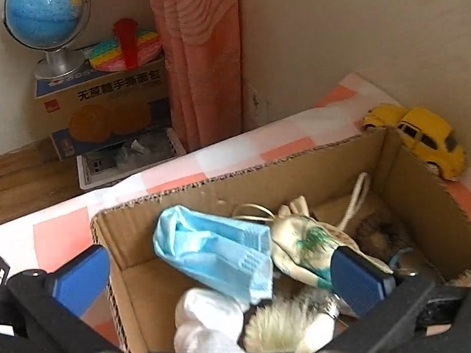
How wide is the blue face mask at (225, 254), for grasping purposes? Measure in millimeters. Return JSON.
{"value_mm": 41}

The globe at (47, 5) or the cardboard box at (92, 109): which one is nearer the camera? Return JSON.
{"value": "globe"}

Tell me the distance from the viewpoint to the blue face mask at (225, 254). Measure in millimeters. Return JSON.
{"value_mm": 211}

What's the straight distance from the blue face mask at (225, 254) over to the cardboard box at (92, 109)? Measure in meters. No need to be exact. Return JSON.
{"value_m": 0.78}

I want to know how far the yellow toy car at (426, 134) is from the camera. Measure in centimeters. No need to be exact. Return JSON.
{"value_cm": 32}

